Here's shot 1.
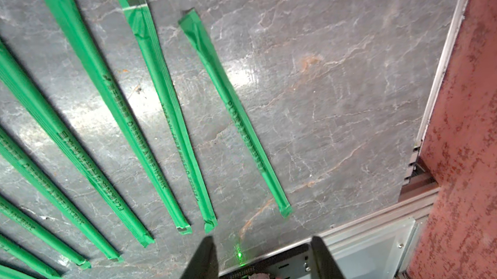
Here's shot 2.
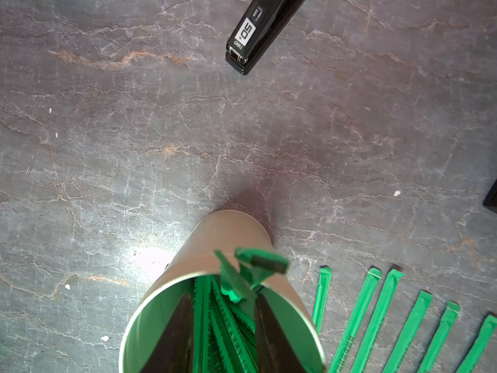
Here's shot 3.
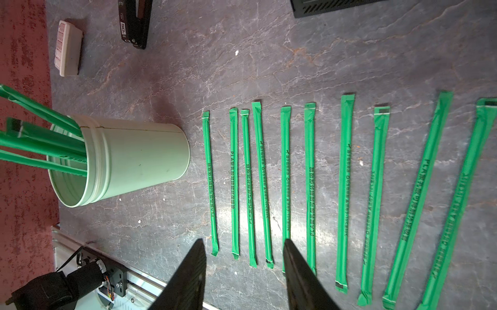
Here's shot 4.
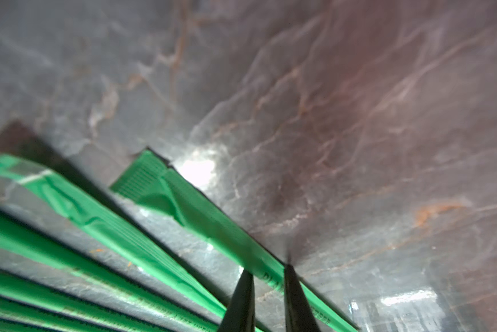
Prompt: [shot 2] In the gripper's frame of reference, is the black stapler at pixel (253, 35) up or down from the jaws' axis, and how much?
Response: Up 4.7 inches.

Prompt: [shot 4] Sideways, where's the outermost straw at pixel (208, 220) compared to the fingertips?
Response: Left 0.9 inches.

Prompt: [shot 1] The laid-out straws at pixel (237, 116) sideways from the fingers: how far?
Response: Left 1.0 inches.

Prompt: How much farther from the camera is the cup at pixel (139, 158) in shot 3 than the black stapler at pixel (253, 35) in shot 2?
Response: 1.3 inches.

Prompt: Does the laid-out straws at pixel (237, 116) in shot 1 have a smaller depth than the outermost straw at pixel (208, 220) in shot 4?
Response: No.

